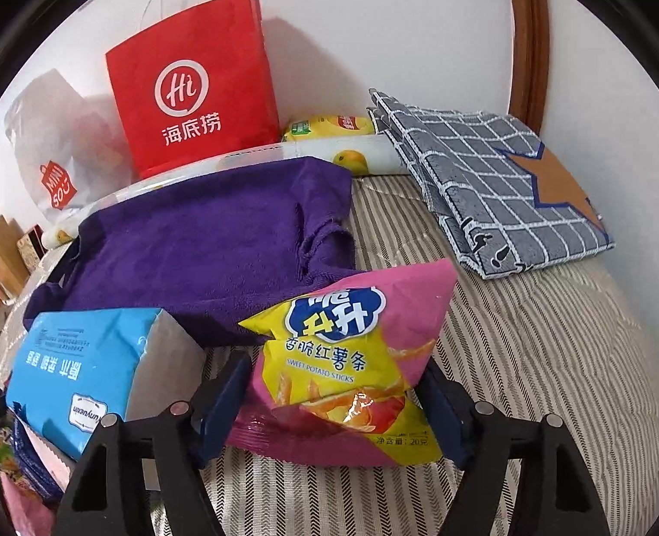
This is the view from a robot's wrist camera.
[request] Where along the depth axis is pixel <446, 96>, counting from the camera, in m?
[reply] Approximately 0.38 m.
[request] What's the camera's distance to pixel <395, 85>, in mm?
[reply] Approximately 368 mm.
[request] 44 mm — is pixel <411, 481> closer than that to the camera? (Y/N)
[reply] N.
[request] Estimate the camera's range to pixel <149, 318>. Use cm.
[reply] Approximately 10 cm.
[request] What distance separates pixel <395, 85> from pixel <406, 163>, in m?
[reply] Approximately 0.22 m.
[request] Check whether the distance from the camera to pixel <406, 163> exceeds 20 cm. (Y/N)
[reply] Y.
